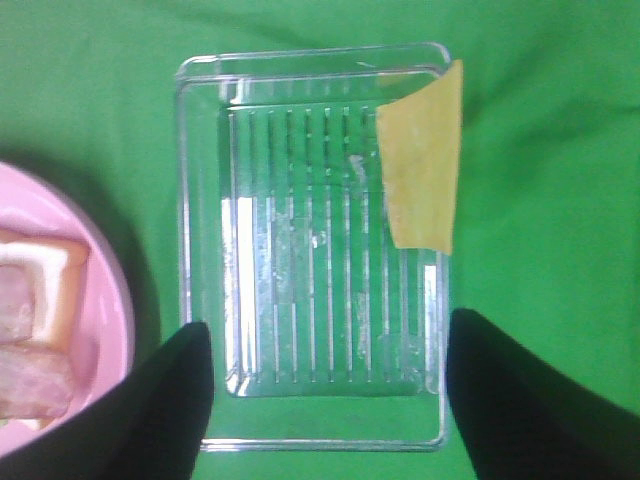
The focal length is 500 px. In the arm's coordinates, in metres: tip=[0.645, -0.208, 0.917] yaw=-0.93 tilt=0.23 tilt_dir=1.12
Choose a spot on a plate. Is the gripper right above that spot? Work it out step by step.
Plate: pixel (34, 209)
Spot straight below the gripper: (344, 227)
Offset right in the image ≈ -0.183 m
Offset up in the image ≈ 0.008 m
Image right, in the arm's axes = (cos(yaw), sin(yaw)) = (cos(-0.93), sin(-0.93)) = (0.598, -0.802)
Image up, in the arm's axes = (-sin(yaw), cos(yaw)) = (0.802, 0.598)
Move = offset right × image right + offset up × image up = -0.183 × (0.598, -0.802) + 0.008 × (0.802, 0.598) = (-0.103, 0.152) m
New position = tip + move = (0.645, -0.208) + (-0.103, 0.152) = (0.542, -0.056) m
Distance to move = √((-0.103)² + 0.152²) = 0.184 m
Lined up (within 0.02 m)? 0.184 ≥ 0.02, so no
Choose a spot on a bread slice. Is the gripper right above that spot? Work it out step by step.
Bread slice: pixel (52, 260)
Spot straight below the gripper: (344, 227)
Offset right in the image ≈ -0.162 m
Offset up in the image ≈ -0.019 m
Image right, in the arm's axes = (cos(yaw), sin(yaw)) = (cos(-0.93), sin(-0.93)) = (0.598, -0.802)
Image up, in the arm's axes = (-sin(yaw), cos(yaw)) = (0.802, 0.598)
Move = offset right × image right + offset up × image up = -0.162 × (0.598, -0.802) + (-0.019) × (0.802, 0.598) = (-0.112, 0.119) m
New position = tip + move = (0.645, -0.208) + (-0.112, 0.119) = (0.533, -0.089) m
Distance to move = √((-0.112)² + 0.119²) = 0.163 m
Lined up (within 0.02 m)? 0.163 ≥ 0.02, so no
